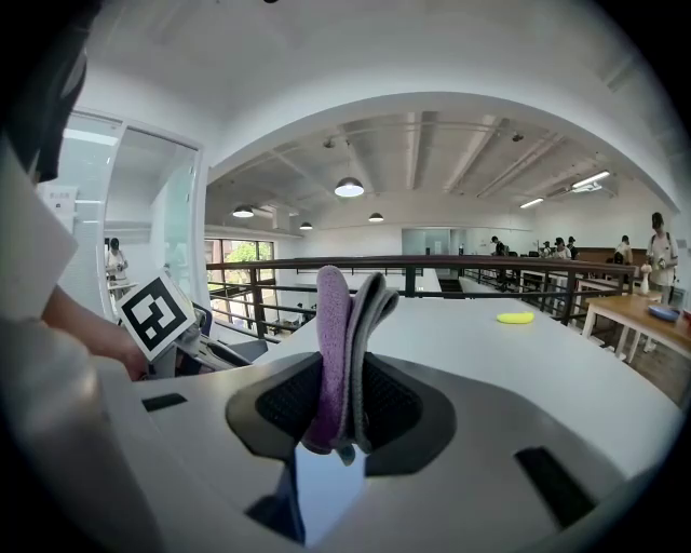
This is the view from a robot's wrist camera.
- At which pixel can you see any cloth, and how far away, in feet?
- 334,323, 0.3 ft
